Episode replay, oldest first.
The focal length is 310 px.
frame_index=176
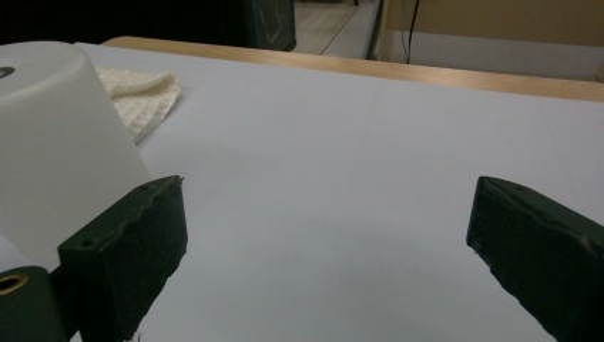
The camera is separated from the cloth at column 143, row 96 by 13 inches.
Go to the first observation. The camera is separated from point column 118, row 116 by 7 inches.
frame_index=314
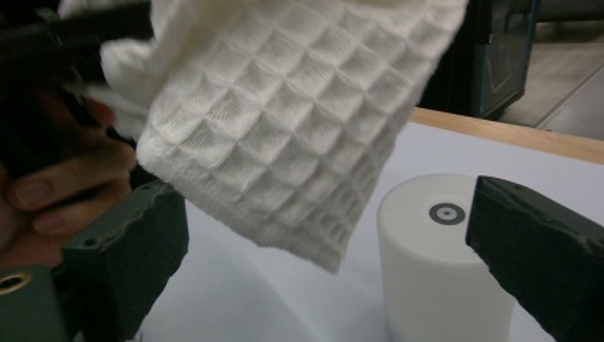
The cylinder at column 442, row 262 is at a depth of 6 inches.
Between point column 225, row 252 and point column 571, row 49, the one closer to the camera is point column 225, row 252.
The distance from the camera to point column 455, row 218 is 7 inches.
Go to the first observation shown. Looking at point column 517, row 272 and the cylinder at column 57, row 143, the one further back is the cylinder at column 57, row 143.
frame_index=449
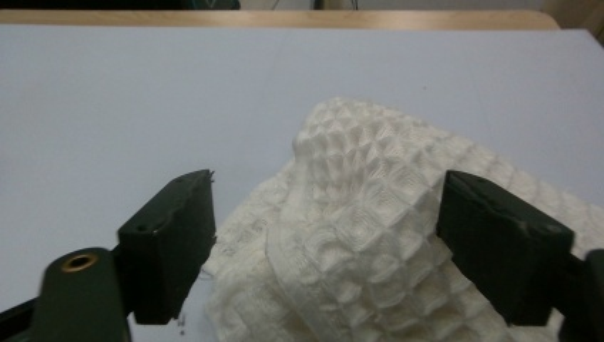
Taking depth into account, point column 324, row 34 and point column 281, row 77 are 3 inches apart.
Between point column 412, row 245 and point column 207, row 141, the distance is 7 inches.
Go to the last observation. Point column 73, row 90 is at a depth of 11 inches.
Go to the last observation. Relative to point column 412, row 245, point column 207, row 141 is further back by 5 inches.
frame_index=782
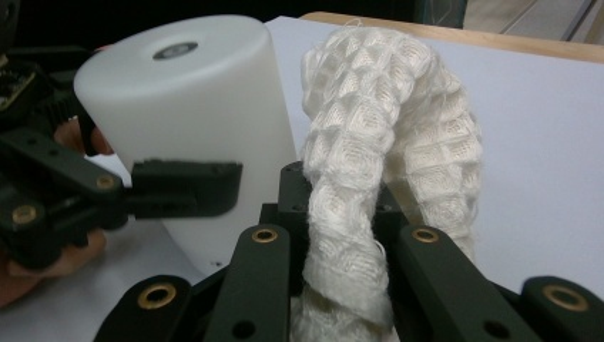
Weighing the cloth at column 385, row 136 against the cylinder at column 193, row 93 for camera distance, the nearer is the cloth.
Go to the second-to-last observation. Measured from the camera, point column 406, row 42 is 11 inches away.
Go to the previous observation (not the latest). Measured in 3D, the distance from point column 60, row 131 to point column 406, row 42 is 12 inches.
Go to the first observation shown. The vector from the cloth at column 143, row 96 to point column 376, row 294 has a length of 12 inches.
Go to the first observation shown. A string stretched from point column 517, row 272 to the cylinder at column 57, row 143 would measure 7 inches.
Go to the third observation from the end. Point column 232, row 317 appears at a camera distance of 12 inches.
